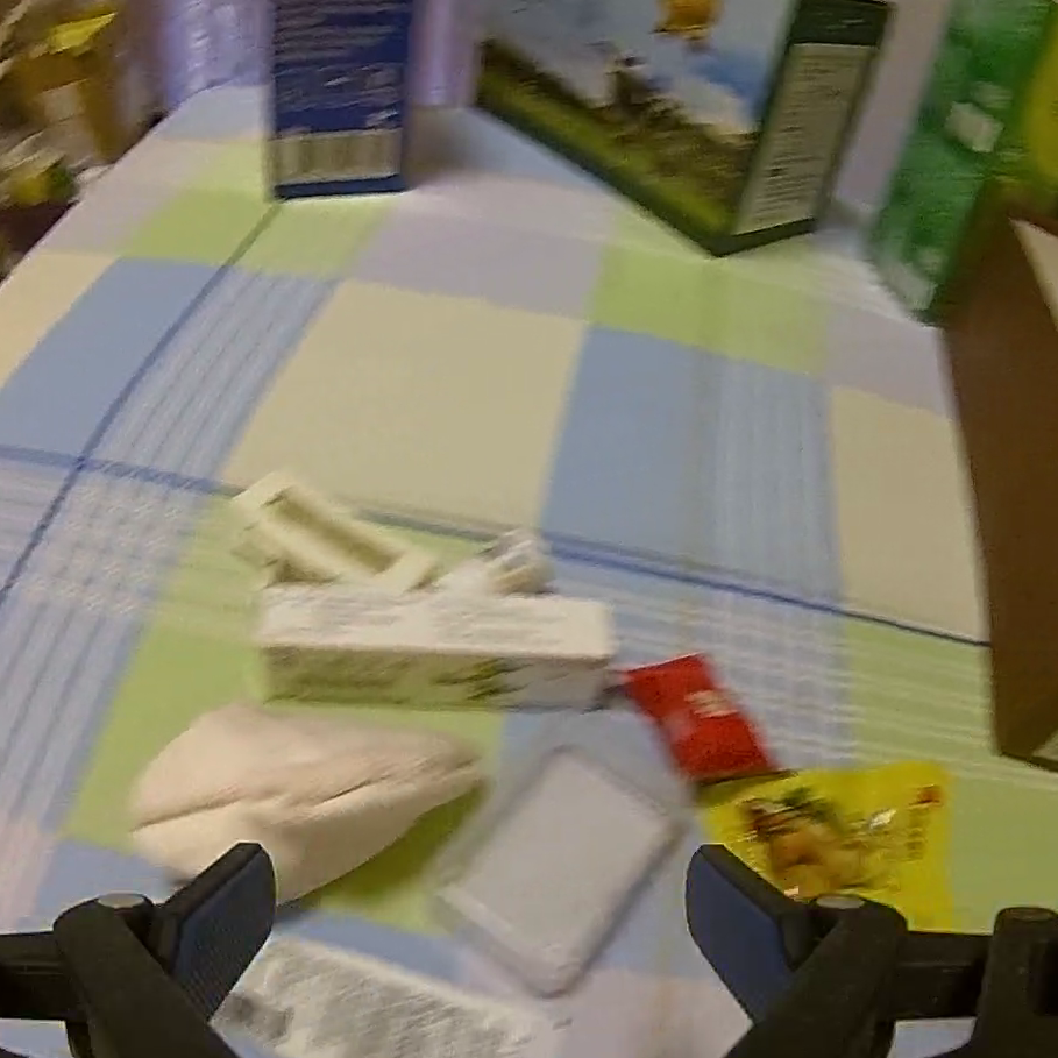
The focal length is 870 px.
Which is nearer to the camera, would you say: the white cloth or the white box near (327,639)?
The white cloth

What's the grasp width for the white box near (327,639)?
0.042 meters

How long is it, the white cloth?
0.087 meters

what depth is the barcode near (307,155) at
0.492 meters

What's the biggest dimension of the white box near (327,639)?
0.126 meters

Tell me the distance from the viewpoint to the brown cardboard box near (1051,455).
0.341 meters

